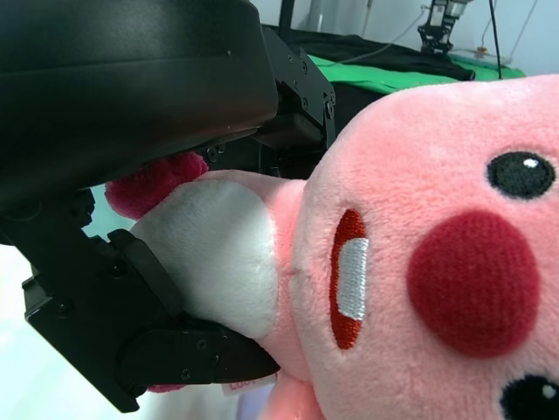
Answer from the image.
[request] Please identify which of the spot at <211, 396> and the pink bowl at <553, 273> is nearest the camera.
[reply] No pink bowl visible
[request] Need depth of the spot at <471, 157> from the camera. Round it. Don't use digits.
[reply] Six centimetres
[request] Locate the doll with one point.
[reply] <419, 263>
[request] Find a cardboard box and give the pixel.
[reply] Not in frame
